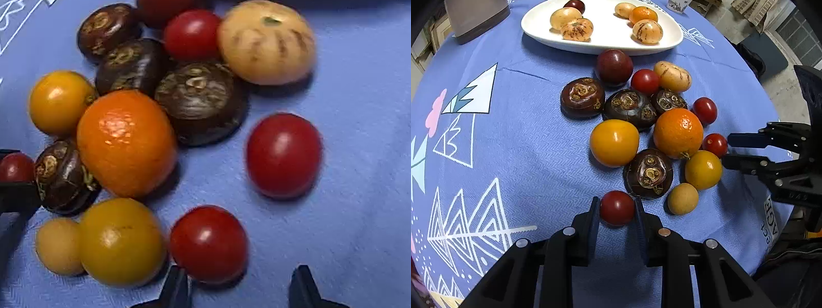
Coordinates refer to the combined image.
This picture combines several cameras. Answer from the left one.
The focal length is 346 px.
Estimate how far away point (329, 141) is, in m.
0.148
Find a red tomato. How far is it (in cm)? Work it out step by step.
Pixel: (283, 154)
Opposite edges: (284, 113), (284, 200)
Apparent span = 200 - 113 = 87 px
True span: about 3.4 cm
Depth = focal length * true span / apparent span = 346 * 3.4 / 87 = 13.5 cm
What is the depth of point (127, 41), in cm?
17.0
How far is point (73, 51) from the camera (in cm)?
20.4
